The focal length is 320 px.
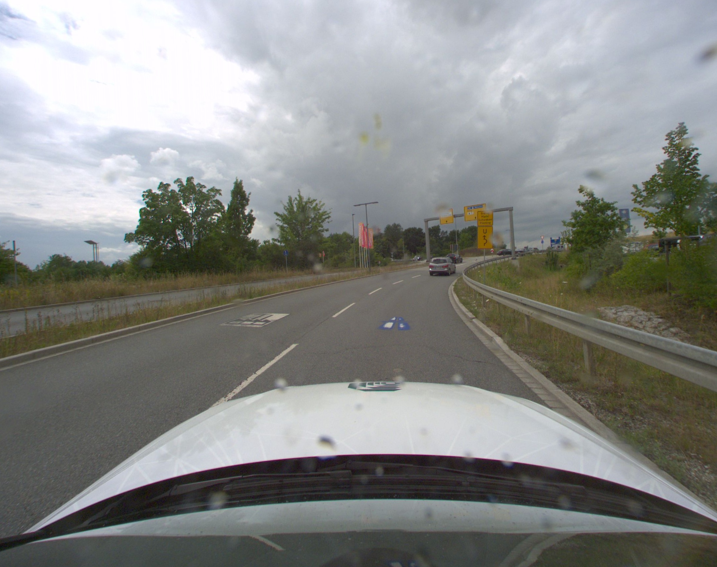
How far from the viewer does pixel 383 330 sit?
7.18m

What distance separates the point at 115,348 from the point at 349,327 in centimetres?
445

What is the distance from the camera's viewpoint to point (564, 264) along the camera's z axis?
4746cm

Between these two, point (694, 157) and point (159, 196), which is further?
point (159, 196)

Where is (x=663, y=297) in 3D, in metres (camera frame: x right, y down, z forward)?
(9.92, 0.45, 10.03)

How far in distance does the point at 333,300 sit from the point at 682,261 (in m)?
10.9

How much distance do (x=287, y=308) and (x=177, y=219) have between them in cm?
1870

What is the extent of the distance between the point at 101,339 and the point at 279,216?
119 feet

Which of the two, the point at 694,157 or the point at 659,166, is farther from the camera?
the point at 659,166

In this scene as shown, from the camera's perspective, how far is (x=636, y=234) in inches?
576

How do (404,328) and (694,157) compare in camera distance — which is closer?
(404,328)

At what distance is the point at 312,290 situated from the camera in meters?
16.6

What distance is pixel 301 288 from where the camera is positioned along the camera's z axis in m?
17.1

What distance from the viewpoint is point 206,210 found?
26.3m

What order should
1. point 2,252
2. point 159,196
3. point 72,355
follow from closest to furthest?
point 72,355 < point 2,252 < point 159,196

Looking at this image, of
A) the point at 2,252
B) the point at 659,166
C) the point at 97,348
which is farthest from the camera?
the point at 2,252

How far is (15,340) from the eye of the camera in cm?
670

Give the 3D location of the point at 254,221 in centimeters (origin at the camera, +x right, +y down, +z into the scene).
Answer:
(-812, -478, 2468)

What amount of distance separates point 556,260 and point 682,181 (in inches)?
1650

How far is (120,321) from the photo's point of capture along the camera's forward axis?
828 centimetres

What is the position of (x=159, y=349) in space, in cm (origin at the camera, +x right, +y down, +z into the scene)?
(-351, 113, 580)

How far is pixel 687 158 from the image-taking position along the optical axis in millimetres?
9220

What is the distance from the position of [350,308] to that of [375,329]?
3.34 meters
